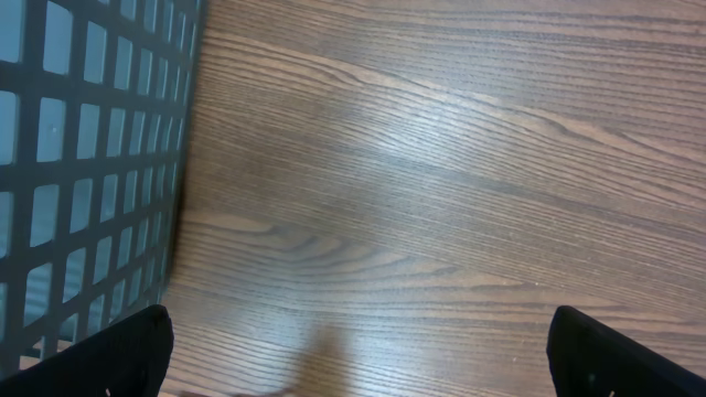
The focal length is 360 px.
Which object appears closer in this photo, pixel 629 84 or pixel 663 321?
pixel 629 84

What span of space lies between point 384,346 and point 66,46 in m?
0.34

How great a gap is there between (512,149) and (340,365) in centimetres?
27.6

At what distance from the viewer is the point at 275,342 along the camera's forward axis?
36.6 cm

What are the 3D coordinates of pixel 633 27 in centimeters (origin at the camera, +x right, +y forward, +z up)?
(25.2, 32.1, 15.6)

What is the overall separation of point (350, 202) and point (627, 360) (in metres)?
0.28

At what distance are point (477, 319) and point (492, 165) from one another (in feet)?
0.51

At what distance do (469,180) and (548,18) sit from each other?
0.16 metres

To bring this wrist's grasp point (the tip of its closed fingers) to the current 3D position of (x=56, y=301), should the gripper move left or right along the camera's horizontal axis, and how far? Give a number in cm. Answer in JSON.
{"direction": "left", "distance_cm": 14.2}

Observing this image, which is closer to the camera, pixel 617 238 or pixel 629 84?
pixel 629 84

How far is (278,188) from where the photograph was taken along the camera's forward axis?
0.34 meters

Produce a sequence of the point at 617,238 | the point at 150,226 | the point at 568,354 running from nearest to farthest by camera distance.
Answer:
the point at 568,354, the point at 150,226, the point at 617,238

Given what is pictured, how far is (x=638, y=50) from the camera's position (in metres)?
0.32

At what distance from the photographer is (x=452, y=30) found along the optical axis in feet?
1.05

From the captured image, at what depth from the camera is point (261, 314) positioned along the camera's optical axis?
0.36m

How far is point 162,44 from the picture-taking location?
0.23m

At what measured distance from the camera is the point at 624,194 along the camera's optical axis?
0.34 metres

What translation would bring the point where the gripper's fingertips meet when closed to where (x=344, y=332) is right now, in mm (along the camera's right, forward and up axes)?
(-9, 269, -102)

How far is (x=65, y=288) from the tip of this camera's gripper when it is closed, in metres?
0.16

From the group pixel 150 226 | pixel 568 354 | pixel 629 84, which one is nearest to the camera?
pixel 568 354

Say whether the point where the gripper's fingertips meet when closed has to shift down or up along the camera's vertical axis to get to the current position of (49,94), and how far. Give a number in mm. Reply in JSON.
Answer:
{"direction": "up", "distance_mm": 76}

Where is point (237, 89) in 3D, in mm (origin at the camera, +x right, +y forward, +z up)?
(-107, 327, 100)

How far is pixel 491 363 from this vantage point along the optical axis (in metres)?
0.37

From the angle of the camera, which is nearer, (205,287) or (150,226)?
(150,226)

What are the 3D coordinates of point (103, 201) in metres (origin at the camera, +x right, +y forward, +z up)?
(-0.138, 0.195, -0.001)

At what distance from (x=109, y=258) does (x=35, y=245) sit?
0.215 ft

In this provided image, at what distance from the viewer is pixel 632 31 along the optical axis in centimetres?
32.1
